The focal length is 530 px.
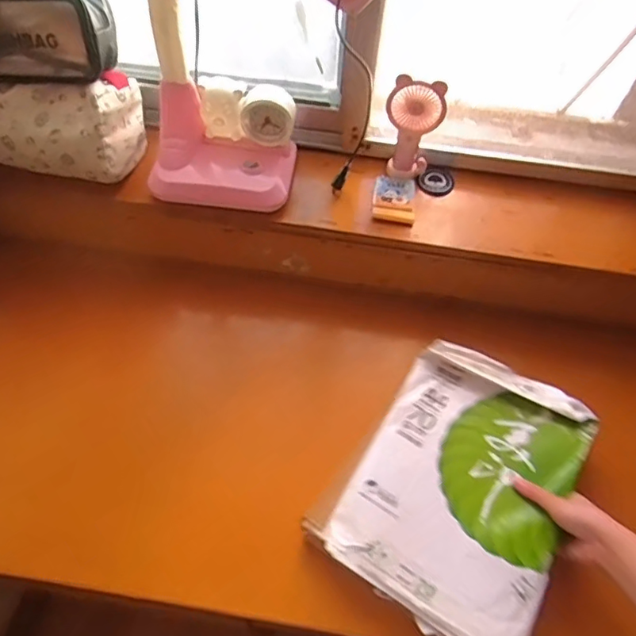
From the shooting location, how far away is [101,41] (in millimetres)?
711

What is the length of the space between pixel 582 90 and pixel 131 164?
897 millimetres

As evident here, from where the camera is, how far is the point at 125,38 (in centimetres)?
105.7

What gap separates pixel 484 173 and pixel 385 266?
224 millimetres

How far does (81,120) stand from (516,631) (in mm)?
830

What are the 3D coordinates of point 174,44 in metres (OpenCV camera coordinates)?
(-0.188, -0.360, 0.696)

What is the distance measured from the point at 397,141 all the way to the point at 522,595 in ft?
2.05

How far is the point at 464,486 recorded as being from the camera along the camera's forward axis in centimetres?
66.6

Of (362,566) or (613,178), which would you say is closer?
(362,566)

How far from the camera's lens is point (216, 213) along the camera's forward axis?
79.6cm

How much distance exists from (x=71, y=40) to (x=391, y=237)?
20.32 inches

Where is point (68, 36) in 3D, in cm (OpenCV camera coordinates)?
(-33.5, -37.9, 71.1)

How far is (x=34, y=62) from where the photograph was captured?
70.6 centimetres

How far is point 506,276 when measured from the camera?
31.34 inches

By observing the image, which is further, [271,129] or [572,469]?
[271,129]

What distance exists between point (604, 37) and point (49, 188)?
3.284 ft

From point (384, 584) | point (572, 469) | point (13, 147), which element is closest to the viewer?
point (384, 584)

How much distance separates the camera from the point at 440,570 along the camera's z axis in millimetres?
608

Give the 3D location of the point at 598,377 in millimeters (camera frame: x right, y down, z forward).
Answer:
(460, 98, 867)

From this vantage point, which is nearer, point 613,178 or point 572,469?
point 572,469

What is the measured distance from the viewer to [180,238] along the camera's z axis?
838 millimetres

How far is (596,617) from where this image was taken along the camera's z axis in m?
0.60

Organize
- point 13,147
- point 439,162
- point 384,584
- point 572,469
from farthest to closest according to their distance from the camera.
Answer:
point 439,162
point 13,147
point 572,469
point 384,584
